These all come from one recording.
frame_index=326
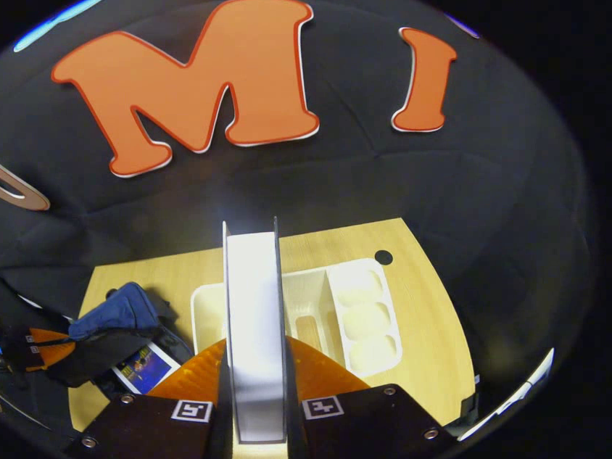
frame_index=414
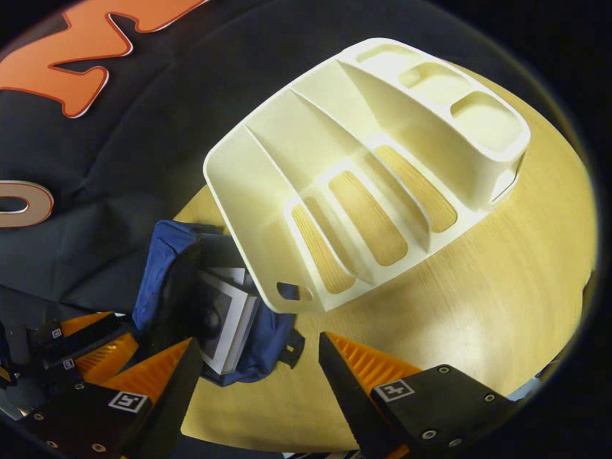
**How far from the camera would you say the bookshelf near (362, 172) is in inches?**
14.0 in

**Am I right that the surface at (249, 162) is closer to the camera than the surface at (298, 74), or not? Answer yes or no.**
Yes

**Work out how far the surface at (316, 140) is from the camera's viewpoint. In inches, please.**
12.6 in

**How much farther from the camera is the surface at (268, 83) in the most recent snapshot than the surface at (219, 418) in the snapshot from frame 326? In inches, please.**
13.1 in

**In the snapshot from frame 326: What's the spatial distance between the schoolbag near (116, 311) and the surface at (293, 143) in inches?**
22.6 in

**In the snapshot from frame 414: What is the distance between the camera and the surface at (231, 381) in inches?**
12.0 in

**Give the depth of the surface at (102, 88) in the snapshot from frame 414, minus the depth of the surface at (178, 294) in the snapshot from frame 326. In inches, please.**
-13.9 in

